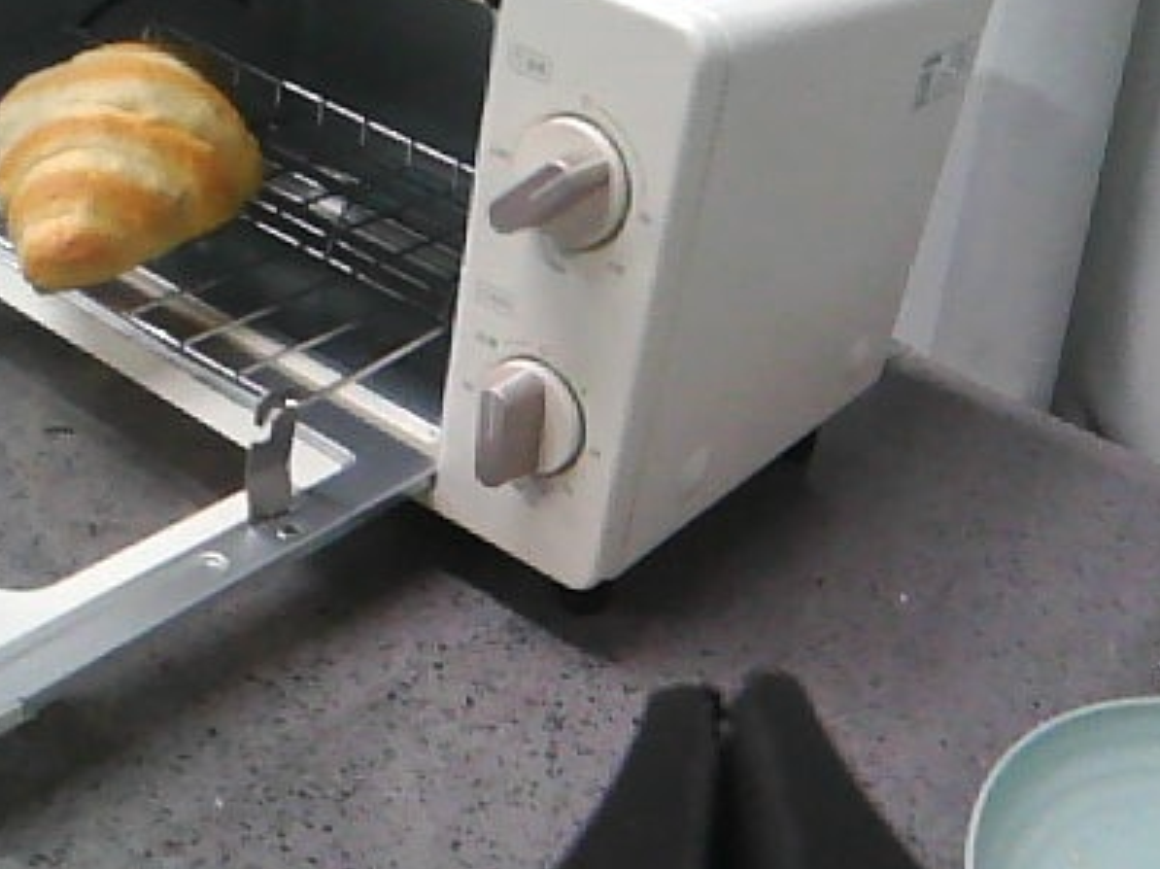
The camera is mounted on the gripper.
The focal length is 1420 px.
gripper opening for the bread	7.8 cm
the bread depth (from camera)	44.1 cm
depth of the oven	37.5 cm
